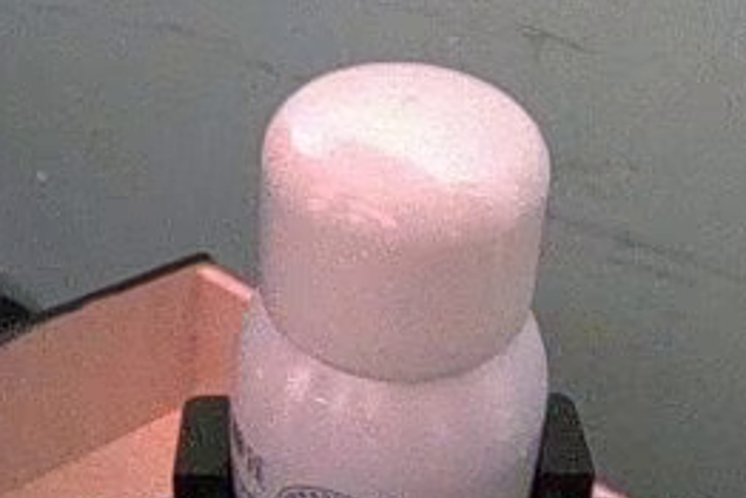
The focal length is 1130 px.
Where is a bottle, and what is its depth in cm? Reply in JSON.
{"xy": [394, 365], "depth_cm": 12.4}
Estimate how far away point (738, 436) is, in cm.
35.2
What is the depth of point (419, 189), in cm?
11.7
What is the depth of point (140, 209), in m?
0.529
